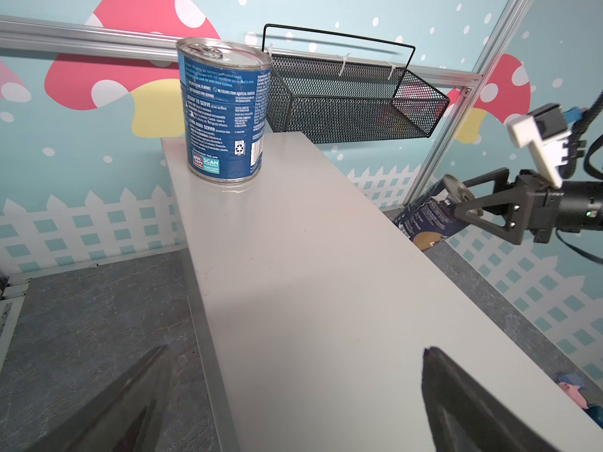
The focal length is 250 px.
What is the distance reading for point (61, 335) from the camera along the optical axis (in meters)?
0.451

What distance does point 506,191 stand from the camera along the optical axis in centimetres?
31.0

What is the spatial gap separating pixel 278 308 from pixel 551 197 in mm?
330

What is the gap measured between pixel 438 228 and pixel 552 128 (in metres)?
0.162

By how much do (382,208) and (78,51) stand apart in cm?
91.2

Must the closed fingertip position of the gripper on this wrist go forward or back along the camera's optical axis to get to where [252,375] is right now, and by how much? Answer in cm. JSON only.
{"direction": "forward", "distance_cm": 5.4}

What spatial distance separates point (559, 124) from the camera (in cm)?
28.3

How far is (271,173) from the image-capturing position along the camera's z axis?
30.7 centimetres

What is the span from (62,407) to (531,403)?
0.579 metres

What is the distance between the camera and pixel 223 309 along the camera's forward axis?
175mm

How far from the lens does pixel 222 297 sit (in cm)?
18.1

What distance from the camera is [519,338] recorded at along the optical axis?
2.158ft

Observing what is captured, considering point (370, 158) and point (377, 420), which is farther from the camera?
point (370, 158)

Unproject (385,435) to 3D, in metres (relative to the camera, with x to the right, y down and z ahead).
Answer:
(0.046, 0.107, 0.143)

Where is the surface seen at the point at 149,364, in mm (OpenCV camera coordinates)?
(-50, 42, 82)

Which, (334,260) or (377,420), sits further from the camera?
(334,260)

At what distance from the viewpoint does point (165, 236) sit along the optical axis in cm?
63.5

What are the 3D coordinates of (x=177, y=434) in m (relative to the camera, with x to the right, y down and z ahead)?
(-0.192, 0.298, 0.393)

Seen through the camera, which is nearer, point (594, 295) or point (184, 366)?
point (184, 366)

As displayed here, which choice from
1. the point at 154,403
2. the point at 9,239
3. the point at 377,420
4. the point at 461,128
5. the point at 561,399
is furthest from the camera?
the point at 461,128

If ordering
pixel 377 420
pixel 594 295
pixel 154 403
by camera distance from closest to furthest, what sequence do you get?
pixel 154 403 < pixel 377 420 < pixel 594 295

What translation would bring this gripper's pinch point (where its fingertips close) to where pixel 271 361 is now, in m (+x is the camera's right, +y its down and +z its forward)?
(-0.016, 0.030, 0.062)

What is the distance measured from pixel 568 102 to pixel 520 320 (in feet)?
1.715

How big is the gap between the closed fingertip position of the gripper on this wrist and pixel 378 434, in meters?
0.088

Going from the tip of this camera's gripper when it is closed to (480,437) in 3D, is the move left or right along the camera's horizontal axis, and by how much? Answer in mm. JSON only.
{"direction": "right", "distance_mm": 49}

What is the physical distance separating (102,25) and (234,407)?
508mm

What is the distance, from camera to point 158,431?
0.293 feet
